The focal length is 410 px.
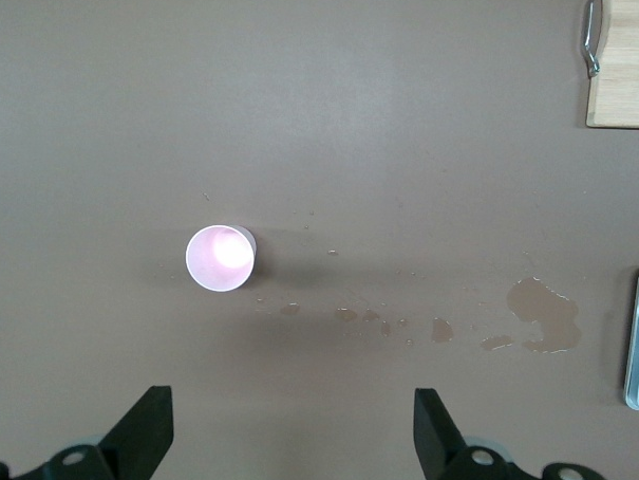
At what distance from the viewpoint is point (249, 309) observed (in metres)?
0.55

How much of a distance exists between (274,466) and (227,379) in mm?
150

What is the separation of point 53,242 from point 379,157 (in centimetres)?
44.2

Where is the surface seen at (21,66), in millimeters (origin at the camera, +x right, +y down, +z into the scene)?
(-367, -214, 503)

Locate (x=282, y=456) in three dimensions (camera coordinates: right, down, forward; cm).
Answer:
(-5.3, 31.1, 58.4)

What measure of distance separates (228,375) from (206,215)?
22.4 cm

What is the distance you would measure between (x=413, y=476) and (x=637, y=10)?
67.2cm

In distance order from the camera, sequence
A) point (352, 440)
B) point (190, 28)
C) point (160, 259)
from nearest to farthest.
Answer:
point (190, 28) → point (160, 259) → point (352, 440)

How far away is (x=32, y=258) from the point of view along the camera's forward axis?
1.773 ft

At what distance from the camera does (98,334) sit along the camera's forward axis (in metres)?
0.56

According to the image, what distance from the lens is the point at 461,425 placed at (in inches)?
22.74

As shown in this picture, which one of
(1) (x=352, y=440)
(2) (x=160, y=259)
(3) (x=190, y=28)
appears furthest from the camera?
(1) (x=352, y=440)

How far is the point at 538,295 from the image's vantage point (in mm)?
548

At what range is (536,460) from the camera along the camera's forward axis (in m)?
0.59

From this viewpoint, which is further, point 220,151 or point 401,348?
point 401,348

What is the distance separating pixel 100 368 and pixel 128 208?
0.23 m

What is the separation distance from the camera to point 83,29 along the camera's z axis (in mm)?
496

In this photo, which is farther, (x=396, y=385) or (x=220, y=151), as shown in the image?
(x=396, y=385)

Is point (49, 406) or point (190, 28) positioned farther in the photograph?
point (49, 406)

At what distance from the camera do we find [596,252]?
1.768 ft

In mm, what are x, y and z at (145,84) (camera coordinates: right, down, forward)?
(-216, -193, 506)

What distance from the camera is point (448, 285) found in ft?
1.79

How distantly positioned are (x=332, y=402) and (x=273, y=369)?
0.10 m
